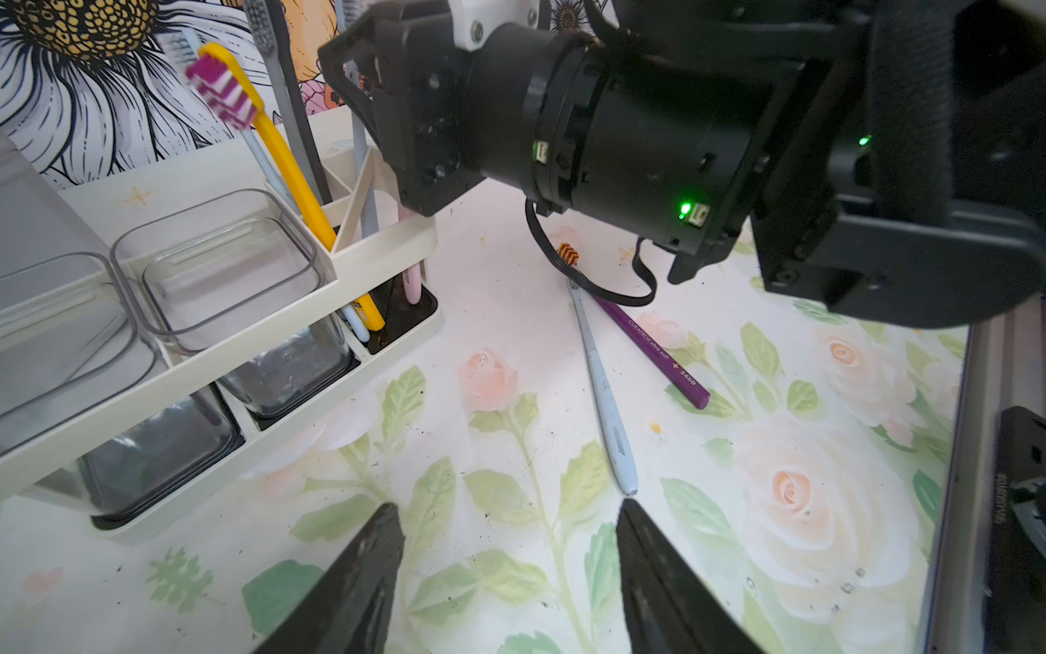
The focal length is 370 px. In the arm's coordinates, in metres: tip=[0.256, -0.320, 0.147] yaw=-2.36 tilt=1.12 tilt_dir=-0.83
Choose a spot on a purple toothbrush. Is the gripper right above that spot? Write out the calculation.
Purple toothbrush: at (699, 396)
Spot straight below the gripper: (489, 574)
Offset right in the image: about 0.157 m
Offset up in the image: about 0.107 m
Image right, in the arm's axes = (cos(yaw), sin(yaw)) = (cos(-2.36), sin(-2.36)) = (-0.710, -0.704)
Image up, in the arm's axes = (-sin(yaw), cos(yaw)) = (0.704, -0.710)
Move = offset right * image right + offset up * image up = 0.157 * (-0.710, -0.704) + 0.107 * (0.704, -0.710) = (-0.036, -0.186) m
New position = tip + move = (0.256, -0.320) + (-0.036, -0.186) = (0.220, -0.506) m
Distance to move = sqrt((-0.036)^2 + (-0.186)^2) = 0.189 m
Lined up (within 0.02 m)? 0.189 >= 0.02, so no
